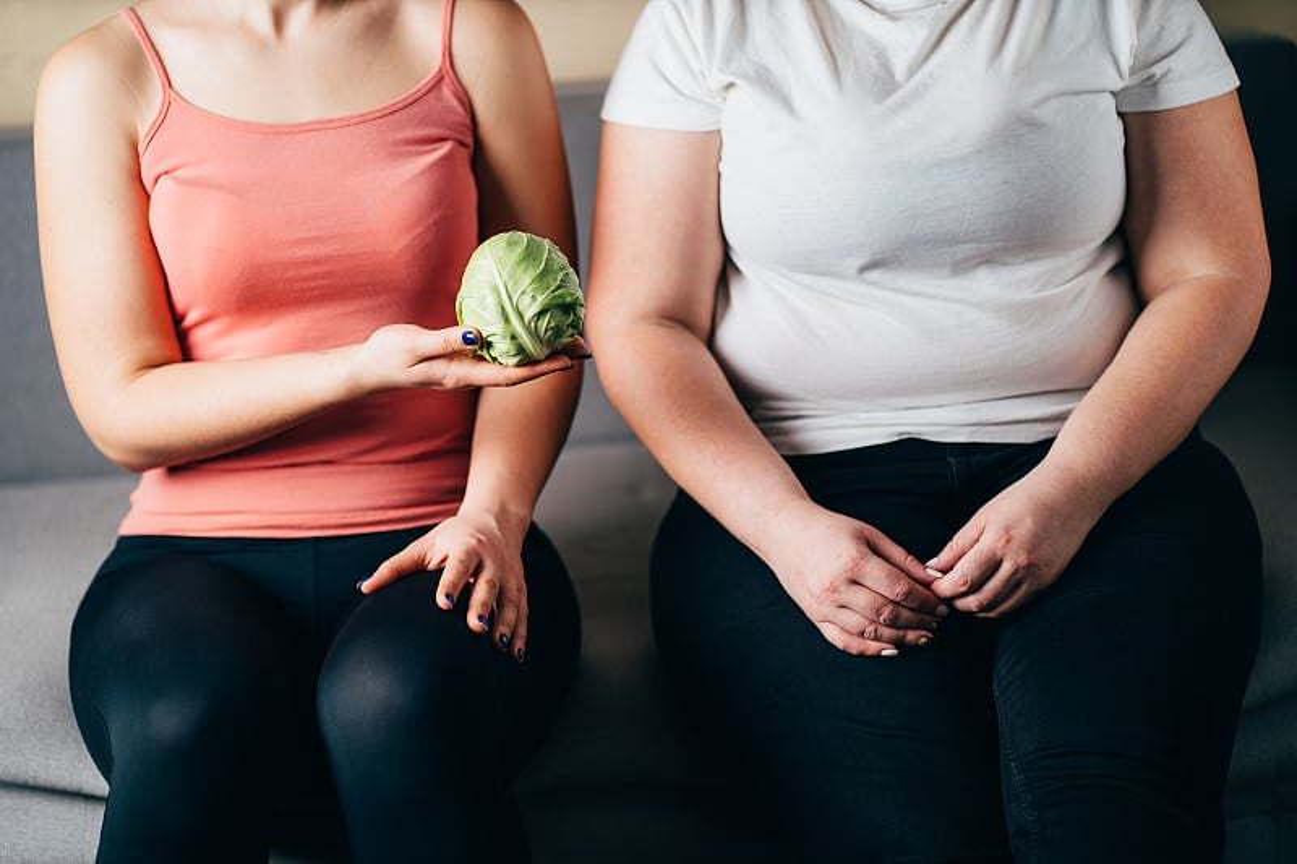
Not the length, the width: how wide is the cabbage at column 521, row 299?
[a] 5 cm [b] 24 cm [c] 12 cm
c
How far into the scene is the cabbage at column 521, row 299, counting from the camera?
[a] 42 cm [b] 85 cm [c] 21 cm [d] 170 cm
d
